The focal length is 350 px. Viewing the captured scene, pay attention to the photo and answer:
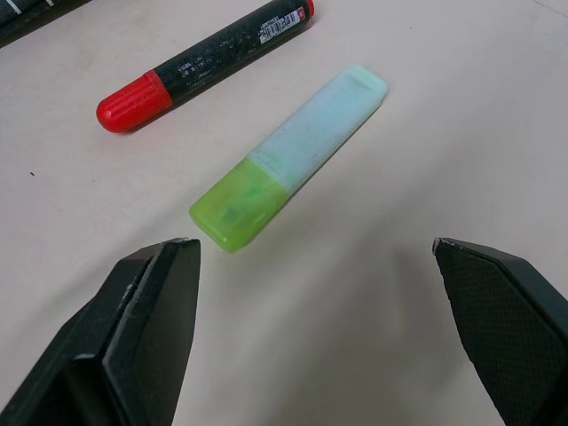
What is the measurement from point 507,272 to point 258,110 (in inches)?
4.85

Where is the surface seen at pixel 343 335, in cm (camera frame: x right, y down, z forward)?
(2.2, 4.2, 11.9)

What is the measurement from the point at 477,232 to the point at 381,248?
3.9cm

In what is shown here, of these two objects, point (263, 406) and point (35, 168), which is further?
point (35, 168)

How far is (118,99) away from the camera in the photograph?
14.9 centimetres

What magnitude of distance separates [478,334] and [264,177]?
0.278 feet

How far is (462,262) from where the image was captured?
0.087 m

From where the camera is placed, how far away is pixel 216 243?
13.6cm

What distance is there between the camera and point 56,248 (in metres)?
0.135

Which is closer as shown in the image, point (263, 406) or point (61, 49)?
point (263, 406)

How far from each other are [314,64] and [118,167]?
10.5 centimetres

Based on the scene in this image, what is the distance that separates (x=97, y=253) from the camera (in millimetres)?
135

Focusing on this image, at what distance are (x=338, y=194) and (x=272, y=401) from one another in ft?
0.266

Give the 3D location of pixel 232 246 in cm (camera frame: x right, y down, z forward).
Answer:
(-1.7, 1.2, 12.8)

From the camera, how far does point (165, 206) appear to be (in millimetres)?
143

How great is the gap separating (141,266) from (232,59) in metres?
0.127

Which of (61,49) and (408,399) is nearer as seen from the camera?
(408,399)

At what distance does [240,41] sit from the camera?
0.164m

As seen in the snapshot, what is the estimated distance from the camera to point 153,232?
0.455 feet

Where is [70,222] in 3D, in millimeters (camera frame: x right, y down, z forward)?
(-84, 4, 140)

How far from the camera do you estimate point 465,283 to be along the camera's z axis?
0.283 ft
